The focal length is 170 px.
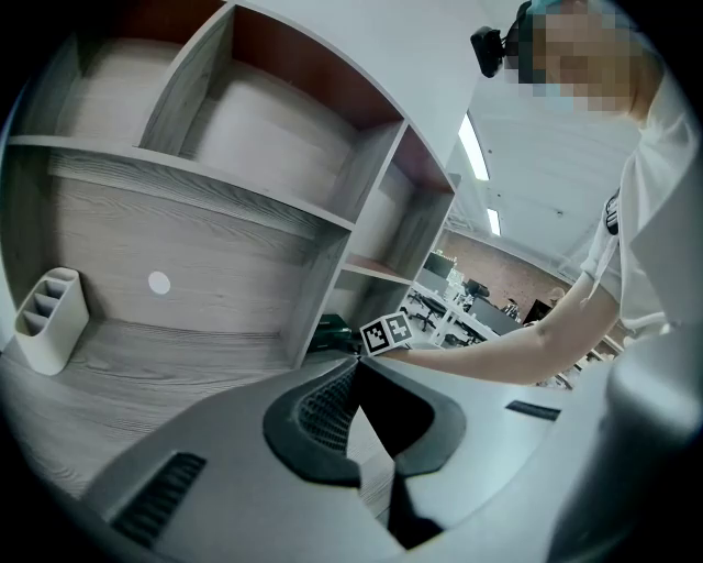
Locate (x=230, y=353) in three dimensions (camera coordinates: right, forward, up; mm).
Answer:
(-276, 304, -166)

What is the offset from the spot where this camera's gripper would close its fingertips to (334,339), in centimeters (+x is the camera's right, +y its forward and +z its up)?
(-5.9, 33.4, -11.3)

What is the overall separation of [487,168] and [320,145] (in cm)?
232.6

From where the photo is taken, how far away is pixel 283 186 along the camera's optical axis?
285 millimetres

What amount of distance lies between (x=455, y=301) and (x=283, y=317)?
92.80 inches

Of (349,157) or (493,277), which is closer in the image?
(349,157)

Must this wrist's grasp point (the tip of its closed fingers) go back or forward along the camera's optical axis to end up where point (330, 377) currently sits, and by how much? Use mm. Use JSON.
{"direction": "back", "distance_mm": 28}

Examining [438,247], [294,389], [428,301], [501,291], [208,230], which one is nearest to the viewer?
[294,389]

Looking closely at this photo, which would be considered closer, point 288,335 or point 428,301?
point 288,335

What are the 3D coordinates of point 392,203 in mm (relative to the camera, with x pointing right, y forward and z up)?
(115, 450, 220)

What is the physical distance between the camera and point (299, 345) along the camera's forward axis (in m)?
0.346

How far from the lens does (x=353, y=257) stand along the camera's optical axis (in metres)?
0.382

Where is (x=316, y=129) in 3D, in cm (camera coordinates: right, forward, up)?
(-7.2, 26.0, 30.0)

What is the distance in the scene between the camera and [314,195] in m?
0.327

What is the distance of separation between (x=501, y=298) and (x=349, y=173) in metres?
4.646

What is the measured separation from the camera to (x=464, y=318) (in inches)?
71.91

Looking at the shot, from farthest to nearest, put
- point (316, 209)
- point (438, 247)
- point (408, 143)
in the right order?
point (438, 247) → point (408, 143) → point (316, 209)

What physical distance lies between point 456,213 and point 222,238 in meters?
4.687

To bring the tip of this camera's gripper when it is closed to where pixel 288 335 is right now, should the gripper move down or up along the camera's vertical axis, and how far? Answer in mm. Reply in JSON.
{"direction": "down", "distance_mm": 90}

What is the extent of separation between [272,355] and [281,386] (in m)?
0.357

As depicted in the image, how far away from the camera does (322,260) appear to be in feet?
1.043

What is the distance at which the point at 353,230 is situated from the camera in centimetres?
26.2

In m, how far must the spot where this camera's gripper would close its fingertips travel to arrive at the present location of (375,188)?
0.245

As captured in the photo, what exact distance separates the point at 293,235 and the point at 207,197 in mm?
182

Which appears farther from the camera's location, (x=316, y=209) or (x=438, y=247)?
(x=438, y=247)

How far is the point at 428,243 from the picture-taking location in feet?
1.416

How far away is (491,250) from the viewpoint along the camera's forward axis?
3.425 meters
